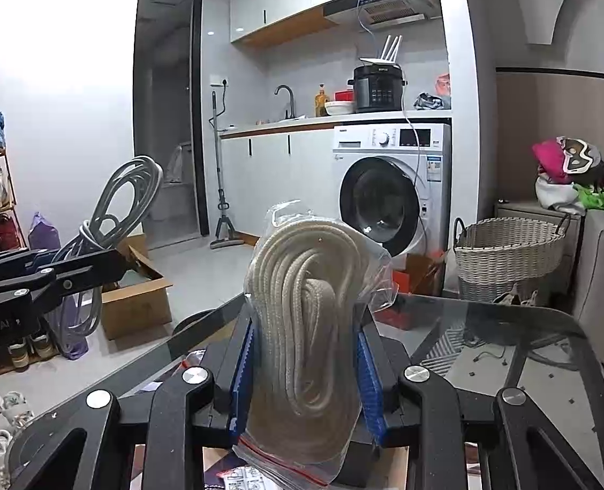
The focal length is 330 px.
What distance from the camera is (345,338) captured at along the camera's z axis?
4.10 inches

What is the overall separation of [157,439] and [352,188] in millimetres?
1566

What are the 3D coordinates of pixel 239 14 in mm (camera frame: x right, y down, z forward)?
(-506, -1842, 2121)

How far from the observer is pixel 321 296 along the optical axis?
10.1cm

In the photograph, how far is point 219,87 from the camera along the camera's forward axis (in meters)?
2.307

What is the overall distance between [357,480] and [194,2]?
2.913 metres

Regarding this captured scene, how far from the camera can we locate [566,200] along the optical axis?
105.7cm

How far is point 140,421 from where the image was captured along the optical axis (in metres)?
0.063

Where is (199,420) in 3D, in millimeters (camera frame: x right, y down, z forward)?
(-24, 41, 67)

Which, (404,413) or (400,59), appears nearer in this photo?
(404,413)

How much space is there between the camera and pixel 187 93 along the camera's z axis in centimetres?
222.3

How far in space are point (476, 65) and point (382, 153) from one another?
0.592 meters

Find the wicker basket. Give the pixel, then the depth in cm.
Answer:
(508,259), 94.8 cm

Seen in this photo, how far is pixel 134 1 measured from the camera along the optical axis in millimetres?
1175

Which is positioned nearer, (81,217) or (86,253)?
(86,253)

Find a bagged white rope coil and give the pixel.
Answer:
(305,318)

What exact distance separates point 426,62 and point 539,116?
76.5cm

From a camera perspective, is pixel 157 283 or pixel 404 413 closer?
pixel 404 413

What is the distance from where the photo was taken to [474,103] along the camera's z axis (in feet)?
3.655
